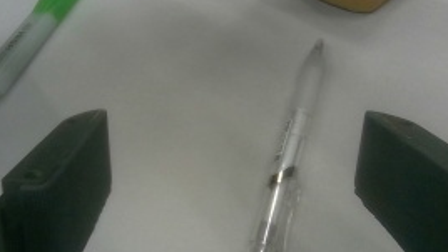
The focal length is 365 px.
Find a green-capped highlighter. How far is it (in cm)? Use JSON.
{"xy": [20, 46], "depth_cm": 26.6}
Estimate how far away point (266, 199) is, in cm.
16.2
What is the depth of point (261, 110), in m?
0.197
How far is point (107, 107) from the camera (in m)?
0.225
